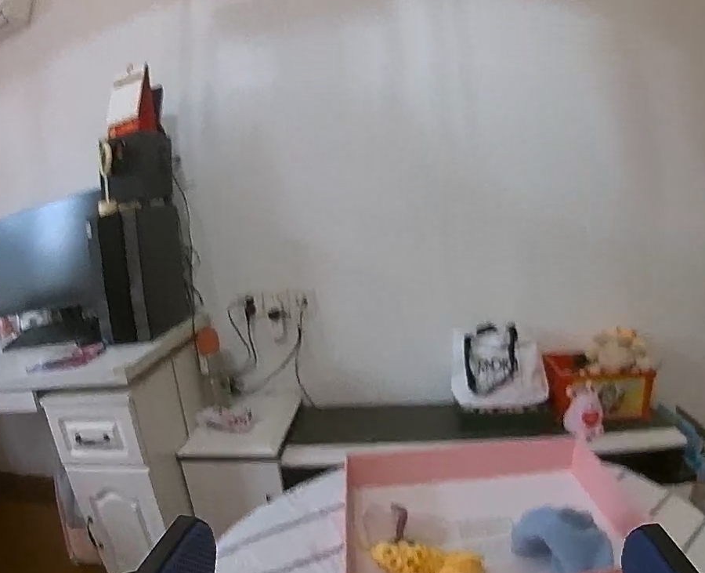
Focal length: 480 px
Query: Given the spot at pixel (40, 84) and the spot at pixel (475, 434), return the one closer to the camera.
Result: the spot at pixel (475, 434)
Query: Give the 3D distance separating the spot at pixel (40, 84) and the spot at pixel (601, 310). [metres]
Result: approx. 2.86 m
Query: How far from the camera would you say the spot at pixel (139, 247) is in metres?
Result: approx. 1.68 m
Query: What distance is the spot at pixel (315, 9) from the camera at in metres?
Result: approx. 1.82 m
Query: Taking depth into account, what's the distance between the spot at pixel (139, 247) and the spot at pixel (200, 131) in metres?
Result: approx. 0.59 m
Query: distance from camera to the spot at pixel (200, 131) in metres?
Result: approx. 1.96 m
